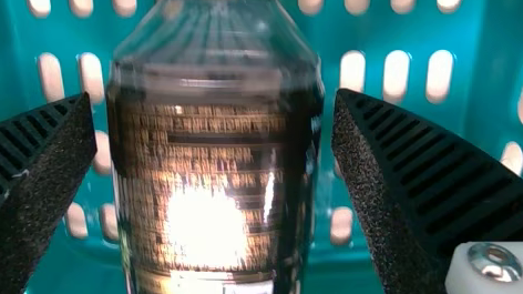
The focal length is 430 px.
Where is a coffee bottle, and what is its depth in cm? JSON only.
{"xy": [208, 168], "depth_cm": 11.6}
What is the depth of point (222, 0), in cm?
12.0
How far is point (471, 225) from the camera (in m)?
0.079
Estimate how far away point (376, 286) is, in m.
0.203
